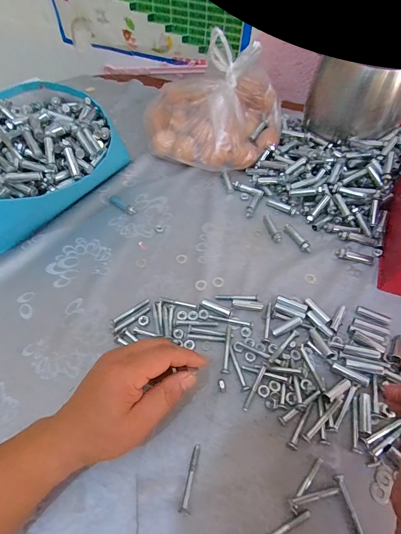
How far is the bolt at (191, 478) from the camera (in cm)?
29.3
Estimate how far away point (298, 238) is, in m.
0.452
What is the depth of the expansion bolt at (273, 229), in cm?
46.6
